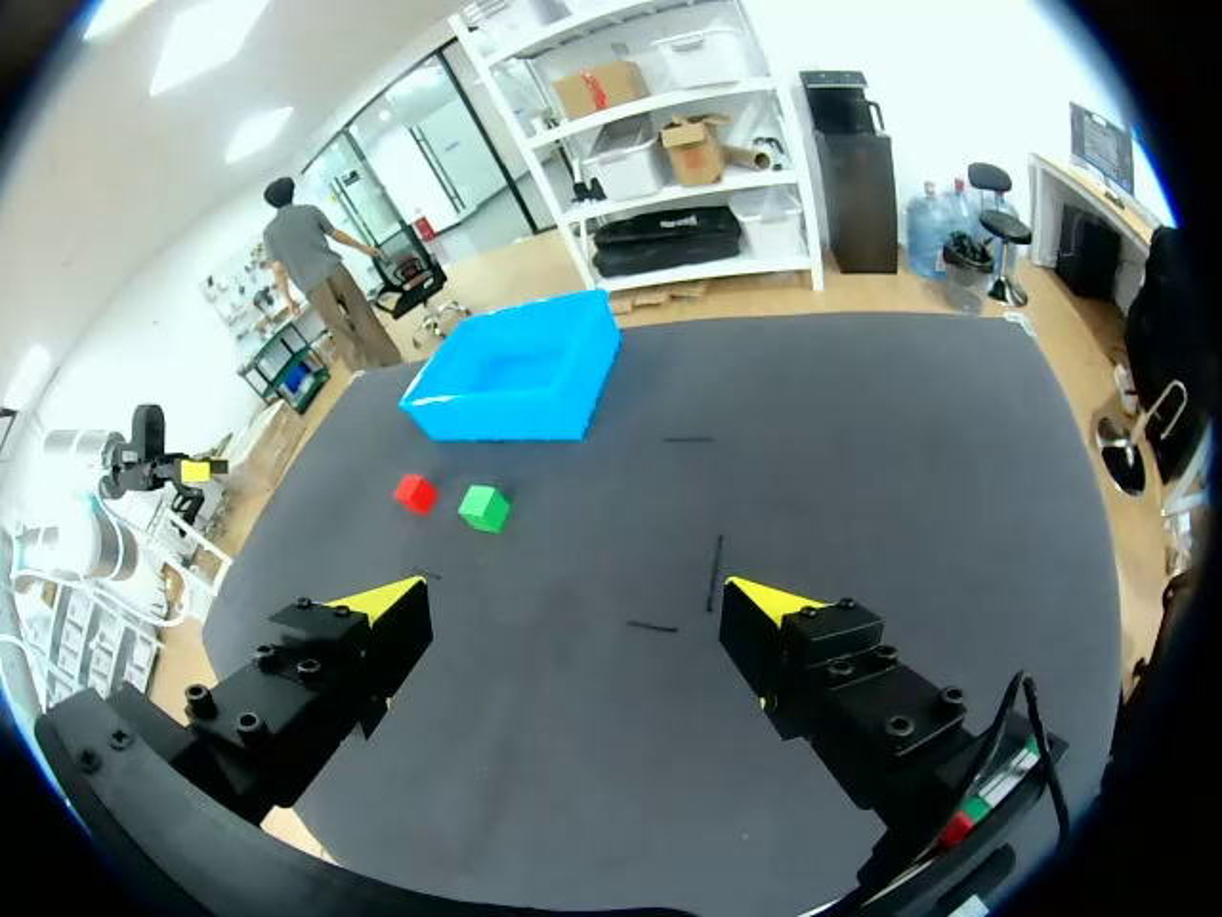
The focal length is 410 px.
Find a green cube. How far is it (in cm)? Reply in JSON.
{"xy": [485, 507], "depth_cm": 34.5}
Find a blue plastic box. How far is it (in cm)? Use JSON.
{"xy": [520, 373], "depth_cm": 51.4}
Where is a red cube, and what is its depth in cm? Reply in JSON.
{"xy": [417, 495], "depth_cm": 40.4}
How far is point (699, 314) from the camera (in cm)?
168.0
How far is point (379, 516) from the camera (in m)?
0.44
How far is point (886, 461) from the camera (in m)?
0.25
